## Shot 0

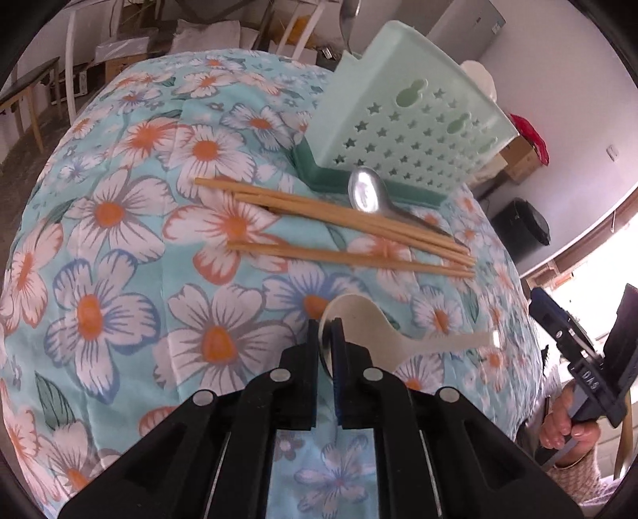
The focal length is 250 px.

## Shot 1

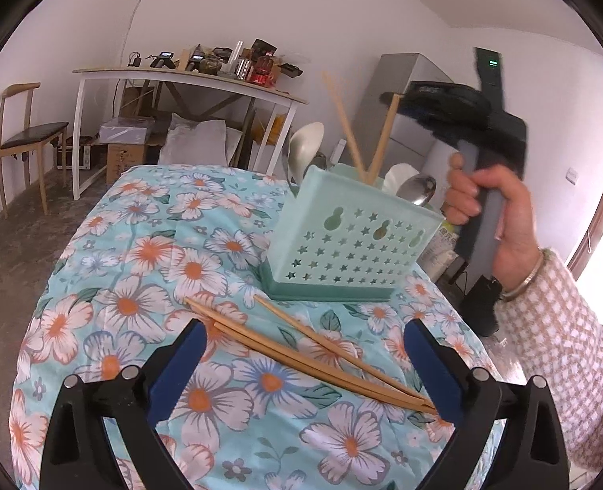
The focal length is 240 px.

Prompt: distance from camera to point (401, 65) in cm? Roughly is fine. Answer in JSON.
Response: {"value_cm": 160}

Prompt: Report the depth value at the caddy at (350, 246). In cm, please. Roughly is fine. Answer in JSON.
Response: {"value_cm": 24}

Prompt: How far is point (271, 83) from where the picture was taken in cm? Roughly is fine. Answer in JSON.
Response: {"value_cm": 135}

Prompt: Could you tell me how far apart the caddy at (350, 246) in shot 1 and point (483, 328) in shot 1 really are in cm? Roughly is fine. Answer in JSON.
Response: {"value_cm": 154}

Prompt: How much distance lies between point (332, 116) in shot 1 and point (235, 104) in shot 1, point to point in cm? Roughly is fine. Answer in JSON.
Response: {"value_cm": 90}

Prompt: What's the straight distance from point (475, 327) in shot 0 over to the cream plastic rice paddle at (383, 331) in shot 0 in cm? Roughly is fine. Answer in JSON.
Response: {"value_cm": 11}

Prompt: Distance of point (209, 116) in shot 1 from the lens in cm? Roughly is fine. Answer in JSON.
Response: {"value_cm": 167}

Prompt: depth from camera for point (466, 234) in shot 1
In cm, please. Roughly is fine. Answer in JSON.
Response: {"value_cm": 16}

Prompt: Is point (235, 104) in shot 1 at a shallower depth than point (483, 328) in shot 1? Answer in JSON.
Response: {"value": false}

